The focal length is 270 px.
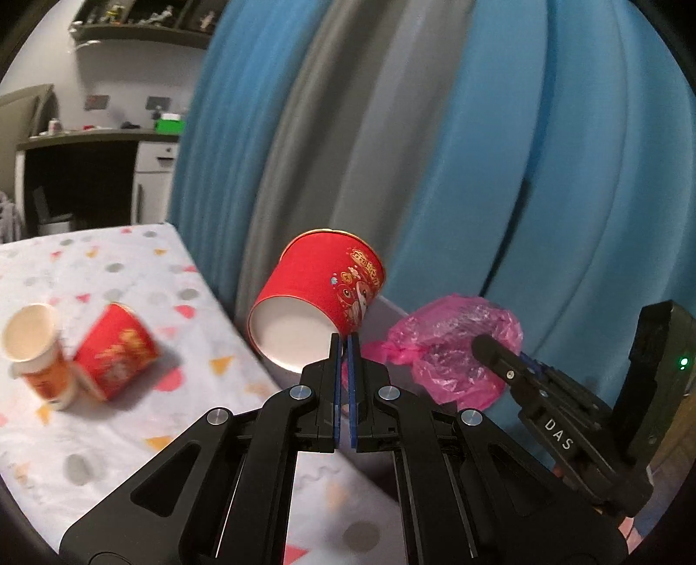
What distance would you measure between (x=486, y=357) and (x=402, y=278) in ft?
0.903

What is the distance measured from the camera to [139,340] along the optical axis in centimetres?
18.9

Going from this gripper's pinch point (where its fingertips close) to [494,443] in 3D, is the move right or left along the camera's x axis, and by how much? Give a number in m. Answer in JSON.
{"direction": "right", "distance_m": 0.041}

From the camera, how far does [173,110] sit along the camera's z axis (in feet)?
3.996

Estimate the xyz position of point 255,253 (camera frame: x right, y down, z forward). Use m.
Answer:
(-0.172, -0.047, 0.491)

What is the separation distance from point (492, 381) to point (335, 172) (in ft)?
1.267

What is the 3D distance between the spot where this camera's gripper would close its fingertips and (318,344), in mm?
14

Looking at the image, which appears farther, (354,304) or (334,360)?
(354,304)

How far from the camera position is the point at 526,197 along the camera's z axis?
0.286m

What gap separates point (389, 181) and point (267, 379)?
1.045ft

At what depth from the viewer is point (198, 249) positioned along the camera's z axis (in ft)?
2.542

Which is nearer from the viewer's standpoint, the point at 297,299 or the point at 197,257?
the point at 297,299

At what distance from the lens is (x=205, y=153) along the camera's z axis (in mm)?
717

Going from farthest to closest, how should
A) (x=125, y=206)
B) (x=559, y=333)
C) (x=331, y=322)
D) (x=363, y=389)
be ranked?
(x=125, y=206), (x=559, y=333), (x=331, y=322), (x=363, y=389)

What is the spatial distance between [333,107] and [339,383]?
0.428 m

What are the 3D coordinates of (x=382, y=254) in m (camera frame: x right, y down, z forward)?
(0.063, -0.038, 0.438)

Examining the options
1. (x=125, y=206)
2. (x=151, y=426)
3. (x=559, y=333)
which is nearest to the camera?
(x=151, y=426)

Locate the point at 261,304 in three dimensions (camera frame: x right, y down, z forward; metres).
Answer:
(-0.043, 0.014, 0.132)

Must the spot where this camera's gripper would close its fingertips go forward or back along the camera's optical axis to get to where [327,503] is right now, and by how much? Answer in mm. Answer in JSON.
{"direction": "forward", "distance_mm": 32}

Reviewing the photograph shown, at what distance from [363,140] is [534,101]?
26.6 cm

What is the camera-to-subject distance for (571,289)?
0.778 ft

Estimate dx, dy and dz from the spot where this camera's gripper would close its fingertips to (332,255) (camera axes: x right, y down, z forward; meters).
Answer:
(-0.006, -0.047, 0.014)

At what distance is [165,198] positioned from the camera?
1.071 meters

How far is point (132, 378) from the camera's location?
0.189m

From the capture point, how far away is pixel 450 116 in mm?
324

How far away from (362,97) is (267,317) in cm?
39.6

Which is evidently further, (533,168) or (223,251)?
(223,251)
